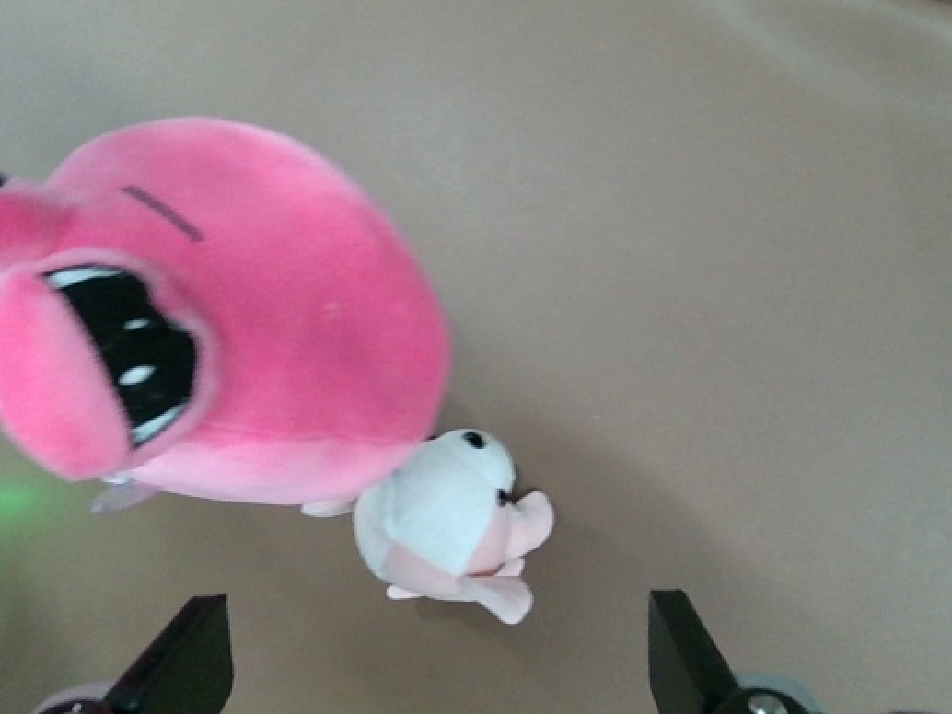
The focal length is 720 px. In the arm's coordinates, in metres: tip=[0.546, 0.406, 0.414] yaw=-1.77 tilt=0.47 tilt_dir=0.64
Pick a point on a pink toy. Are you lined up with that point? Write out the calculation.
Pink toy: pixel (214, 328)
Where the gripper would land: (659, 514)
Offset right in the picture: about -0.070 m
Offset up in the picture: about 0.072 m
Picture right, in the arm's axes = (cos(yaw), sin(yaw)) = (cos(-1.77), sin(-1.77)) = (-0.198, -0.980)
Picture up, in the arm's axes = (-sin(yaw), cos(yaw)) = (0.980, -0.198)
Move = offset right * picture right + offset up * picture up = -0.070 * (-0.198, -0.980) + 0.072 * (0.980, -0.198) = (0.084, 0.054) m
New position = tip + move = (0.546, 0.406) + (0.084, 0.054) = (0.630, 0.460) m
Distance to move = sqrt(0.084^2 + 0.054^2) = 0.100 m
Lined up (within 0.02 m)? 0.100 >= 0.02, so no
